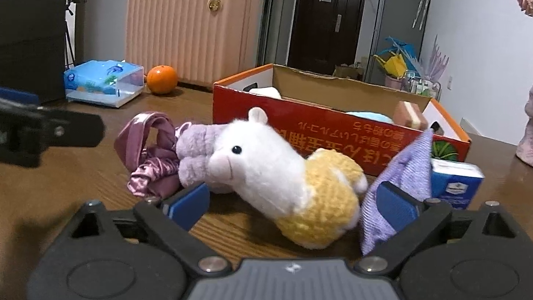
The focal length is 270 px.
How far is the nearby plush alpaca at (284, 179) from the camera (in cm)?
19.4
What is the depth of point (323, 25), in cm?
458.5
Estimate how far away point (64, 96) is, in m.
0.391
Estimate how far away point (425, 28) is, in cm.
259.2
